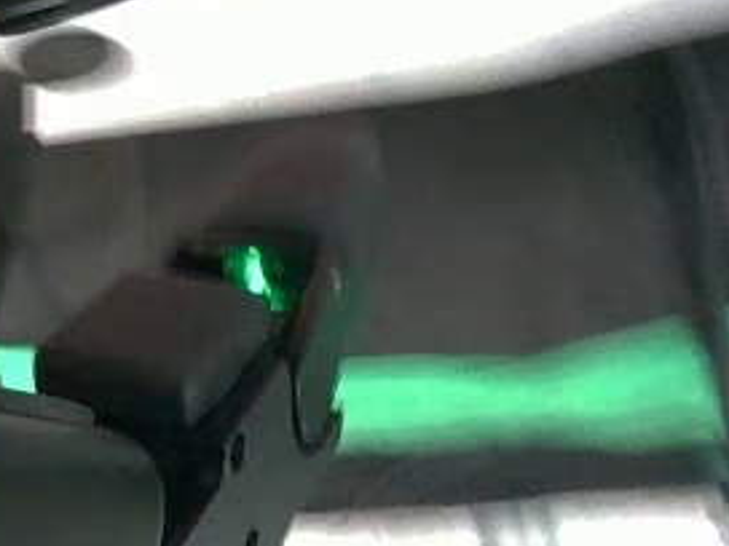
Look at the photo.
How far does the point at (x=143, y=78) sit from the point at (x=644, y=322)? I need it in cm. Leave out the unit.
40.8
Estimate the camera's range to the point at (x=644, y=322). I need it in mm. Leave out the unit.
760
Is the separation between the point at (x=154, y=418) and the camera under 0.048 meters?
No
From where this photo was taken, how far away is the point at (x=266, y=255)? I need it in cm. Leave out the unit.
13.4
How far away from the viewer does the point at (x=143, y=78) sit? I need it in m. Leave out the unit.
0.510
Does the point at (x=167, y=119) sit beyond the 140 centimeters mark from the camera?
No
